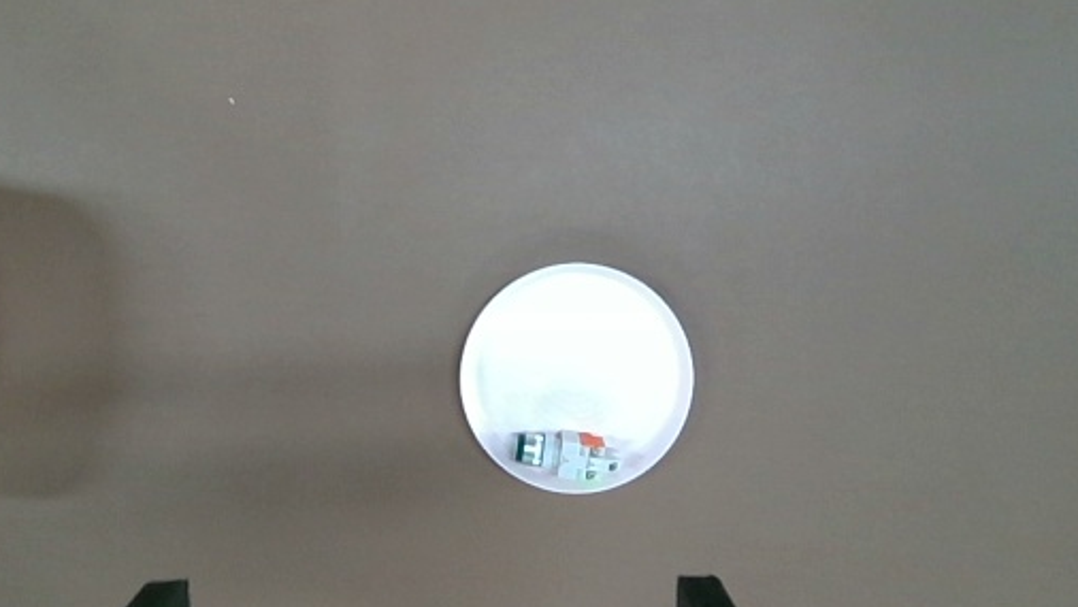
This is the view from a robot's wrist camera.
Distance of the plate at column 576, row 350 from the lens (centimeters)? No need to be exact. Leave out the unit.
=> 67
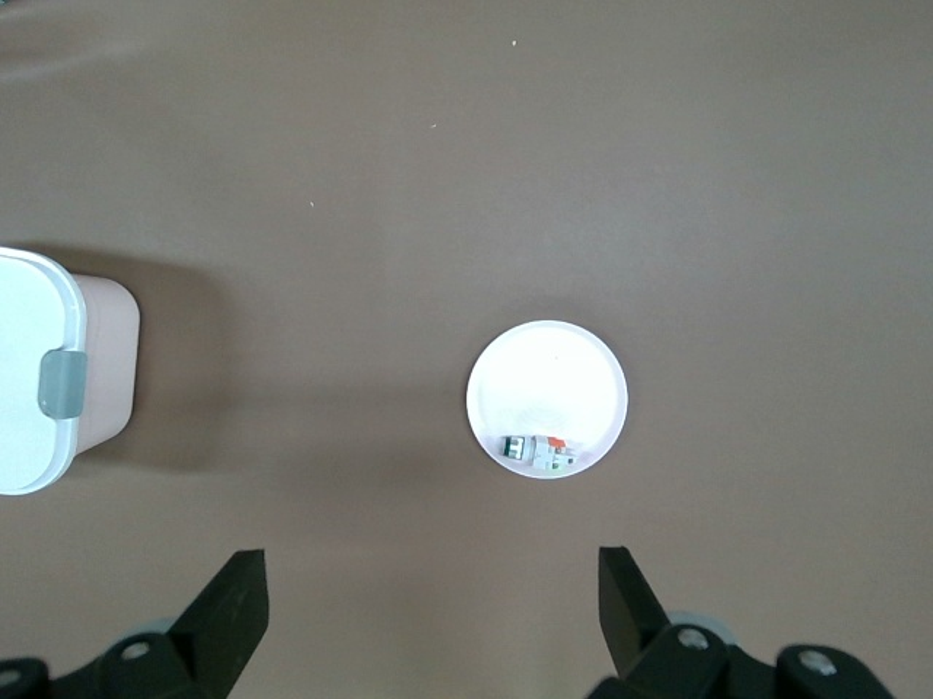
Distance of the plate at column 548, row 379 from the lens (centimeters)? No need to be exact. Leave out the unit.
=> 66
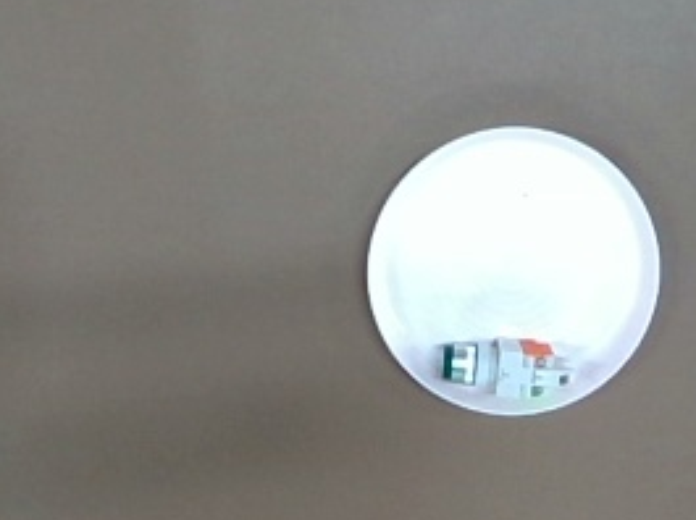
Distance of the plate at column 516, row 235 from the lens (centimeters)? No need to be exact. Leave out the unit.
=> 66
